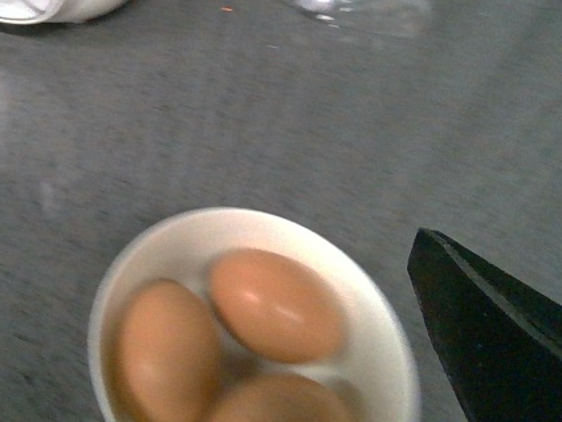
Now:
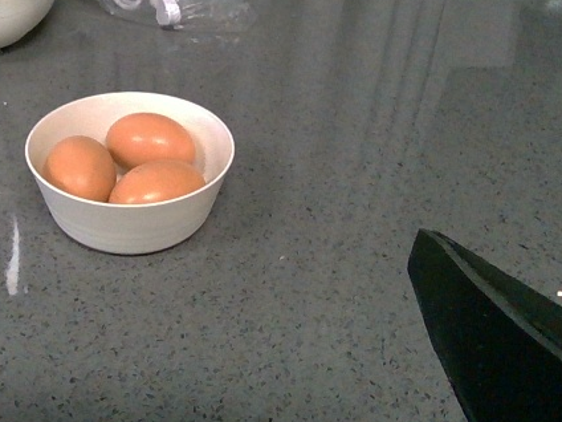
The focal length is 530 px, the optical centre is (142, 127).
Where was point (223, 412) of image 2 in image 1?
out of view
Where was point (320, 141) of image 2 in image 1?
hidden
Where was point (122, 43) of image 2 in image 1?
[245, 30]
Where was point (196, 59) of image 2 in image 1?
[342, 81]
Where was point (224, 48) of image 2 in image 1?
[382, 66]
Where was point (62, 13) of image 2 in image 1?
out of view
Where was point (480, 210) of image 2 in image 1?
out of view
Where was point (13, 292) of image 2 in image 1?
out of view
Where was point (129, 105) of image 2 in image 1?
[252, 230]
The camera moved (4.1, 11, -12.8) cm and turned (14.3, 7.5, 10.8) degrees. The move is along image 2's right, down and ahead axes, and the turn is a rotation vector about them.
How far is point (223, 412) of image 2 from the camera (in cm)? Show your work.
Same point in image 1: out of view, so can't triangulate
Depth by eye ≈ 21.5 cm
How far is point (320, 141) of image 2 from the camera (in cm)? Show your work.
Same point in image 1: hidden, so can't triangulate
Depth by eye ≈ 39.3 cm
